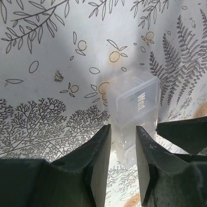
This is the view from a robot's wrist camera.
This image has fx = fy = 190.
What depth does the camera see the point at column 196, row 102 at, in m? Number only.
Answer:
0.240
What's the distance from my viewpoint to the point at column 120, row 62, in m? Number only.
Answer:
0.136
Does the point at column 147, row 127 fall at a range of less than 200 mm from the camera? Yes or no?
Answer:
Yes
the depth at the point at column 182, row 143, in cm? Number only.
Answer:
18.9
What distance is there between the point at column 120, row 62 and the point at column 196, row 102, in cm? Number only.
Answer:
15.8
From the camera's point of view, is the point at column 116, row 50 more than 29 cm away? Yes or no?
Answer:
No
